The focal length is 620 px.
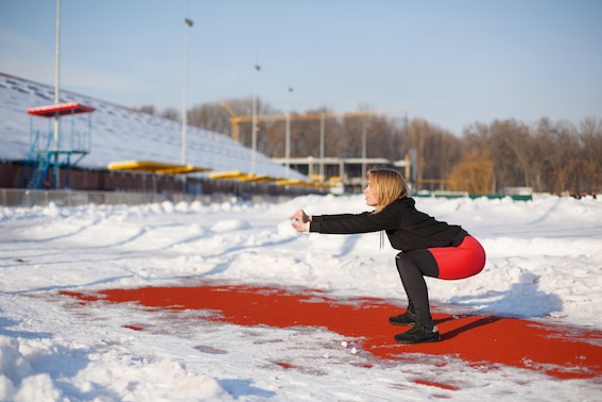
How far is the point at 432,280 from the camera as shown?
9378mm

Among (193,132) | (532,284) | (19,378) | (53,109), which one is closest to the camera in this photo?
(19,378)

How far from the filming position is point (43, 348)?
426 centimetres

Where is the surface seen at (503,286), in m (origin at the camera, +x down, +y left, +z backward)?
(1.19, -2.82, -8.64)

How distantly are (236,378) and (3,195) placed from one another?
2128 cm

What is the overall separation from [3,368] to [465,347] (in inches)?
142

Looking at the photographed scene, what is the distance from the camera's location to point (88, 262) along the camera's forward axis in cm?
1160

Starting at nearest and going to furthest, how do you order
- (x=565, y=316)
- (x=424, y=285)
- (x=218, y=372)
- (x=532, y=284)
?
1. (x=218, y=372)
2. (x=424, y=285)
3. (x=565, y=316)
4. (x=532, y=284)

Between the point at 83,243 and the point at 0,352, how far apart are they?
501 inches

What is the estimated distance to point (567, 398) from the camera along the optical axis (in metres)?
3.83

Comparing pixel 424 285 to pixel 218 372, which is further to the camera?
pixel 424 285

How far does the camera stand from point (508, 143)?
63.5 meters

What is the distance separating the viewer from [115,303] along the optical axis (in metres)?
7.65

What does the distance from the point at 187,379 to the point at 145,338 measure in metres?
1.90

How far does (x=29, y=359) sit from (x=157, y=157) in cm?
4313

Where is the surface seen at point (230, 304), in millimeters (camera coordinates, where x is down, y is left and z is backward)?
(1283, 869, -7679)

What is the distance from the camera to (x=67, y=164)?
110ft

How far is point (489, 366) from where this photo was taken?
4.66 metres

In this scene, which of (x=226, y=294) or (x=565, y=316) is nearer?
(x=565, y=316)

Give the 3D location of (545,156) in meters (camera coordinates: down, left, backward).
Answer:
(-2.59, -14.37, -36.53)

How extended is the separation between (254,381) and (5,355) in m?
1.53

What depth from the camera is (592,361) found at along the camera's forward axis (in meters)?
4.80

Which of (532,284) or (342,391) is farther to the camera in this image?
(532,284)
